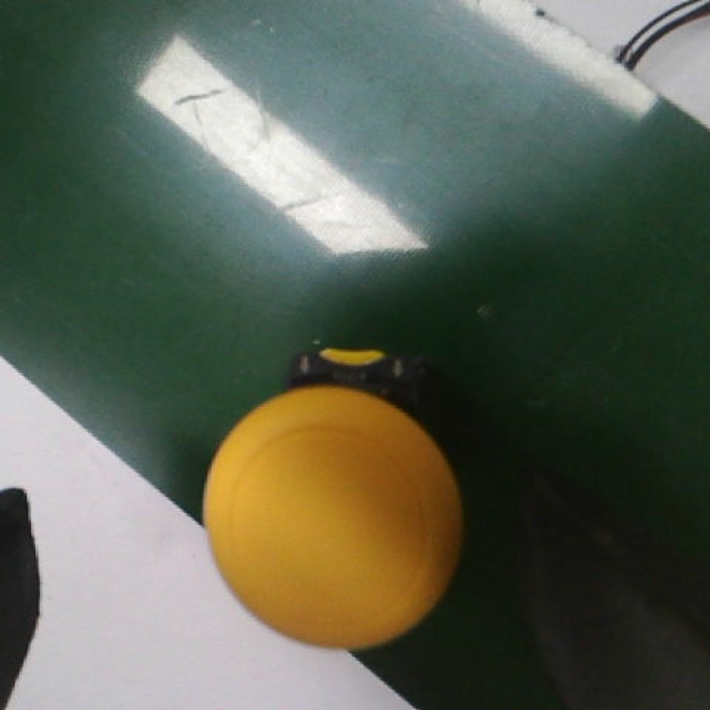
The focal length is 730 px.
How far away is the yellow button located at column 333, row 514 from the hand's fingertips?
1.4cm
